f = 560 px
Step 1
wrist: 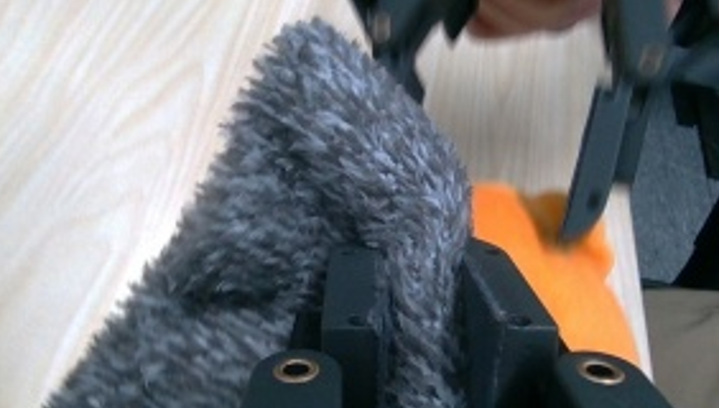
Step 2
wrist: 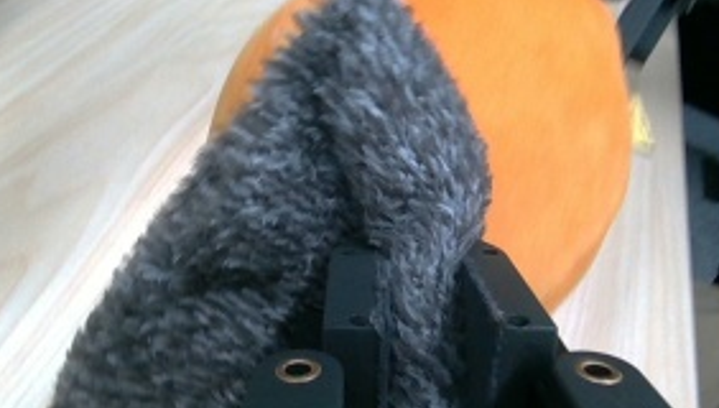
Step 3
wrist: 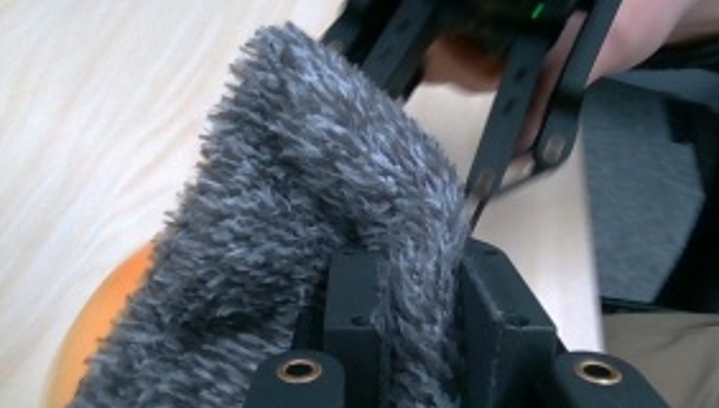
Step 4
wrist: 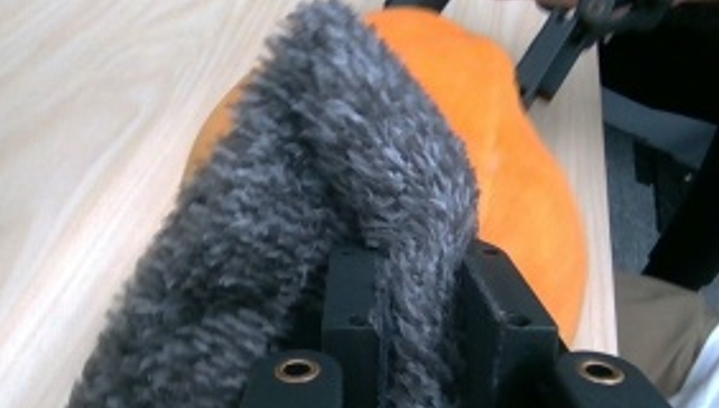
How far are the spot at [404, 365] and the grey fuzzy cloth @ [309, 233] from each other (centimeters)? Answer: 2.8
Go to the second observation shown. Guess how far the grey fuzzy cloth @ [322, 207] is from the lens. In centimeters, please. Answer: 9.5
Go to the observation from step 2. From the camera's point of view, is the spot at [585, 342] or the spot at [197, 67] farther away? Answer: spot at [197, 67]
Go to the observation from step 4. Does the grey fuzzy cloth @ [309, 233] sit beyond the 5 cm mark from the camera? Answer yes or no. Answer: yes
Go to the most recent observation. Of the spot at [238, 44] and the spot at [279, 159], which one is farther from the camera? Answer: spot at [238, 44]
